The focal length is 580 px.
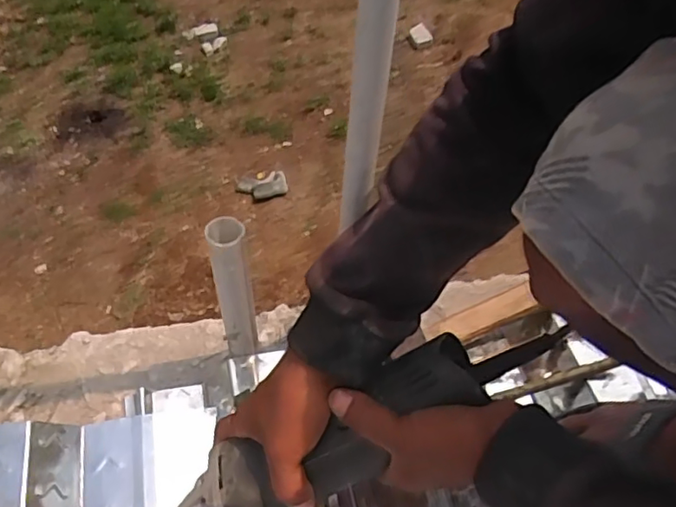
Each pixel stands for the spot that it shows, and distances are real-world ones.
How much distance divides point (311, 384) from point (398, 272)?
94 millimetres

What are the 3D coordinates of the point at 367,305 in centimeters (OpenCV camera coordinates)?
(1.7, 3.4, 37.5)

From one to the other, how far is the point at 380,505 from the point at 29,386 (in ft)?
1.281

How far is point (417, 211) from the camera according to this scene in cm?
36.9

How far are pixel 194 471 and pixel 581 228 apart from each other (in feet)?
1.406

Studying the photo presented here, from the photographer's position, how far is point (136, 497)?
1.622 ft

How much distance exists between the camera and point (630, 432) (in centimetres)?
52.3

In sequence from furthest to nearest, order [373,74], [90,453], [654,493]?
[90,453] > [373,74] > [654,493]

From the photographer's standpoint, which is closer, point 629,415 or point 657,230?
point 657,230

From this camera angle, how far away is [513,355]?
1.371 feet

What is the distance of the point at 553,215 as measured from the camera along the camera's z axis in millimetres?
237

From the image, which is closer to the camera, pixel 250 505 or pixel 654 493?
pixel 654 493

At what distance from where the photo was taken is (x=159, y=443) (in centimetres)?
53.3

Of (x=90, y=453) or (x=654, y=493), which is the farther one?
(x=90, y=453)

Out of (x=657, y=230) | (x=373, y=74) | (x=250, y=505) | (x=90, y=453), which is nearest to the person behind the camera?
(x=657, y=230)

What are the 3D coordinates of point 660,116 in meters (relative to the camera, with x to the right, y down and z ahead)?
(0.110, -0.047, 0.216)

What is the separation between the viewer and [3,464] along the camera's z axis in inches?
18.26

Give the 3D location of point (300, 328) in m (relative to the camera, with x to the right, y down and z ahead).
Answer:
(-0.027, 0.052, 0.397)

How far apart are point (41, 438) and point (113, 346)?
0.488ft

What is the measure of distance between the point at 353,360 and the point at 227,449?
0.443 ft

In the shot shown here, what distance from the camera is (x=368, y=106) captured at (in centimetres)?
37.3

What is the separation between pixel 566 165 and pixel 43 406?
0.566m

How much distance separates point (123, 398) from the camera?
59.2 centimetres
